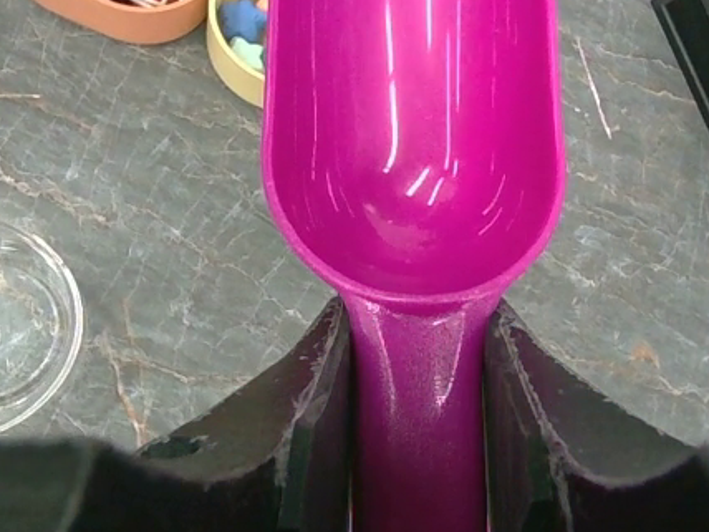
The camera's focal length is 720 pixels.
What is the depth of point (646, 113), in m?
0.463
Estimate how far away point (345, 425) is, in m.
0.108
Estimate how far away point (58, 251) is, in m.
0.327
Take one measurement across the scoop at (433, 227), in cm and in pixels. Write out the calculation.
Real size ≈ 4.9 cm
Opposite edges: (279, 227), (552, 227)
Size in the image = 552 - 279 = 273 px
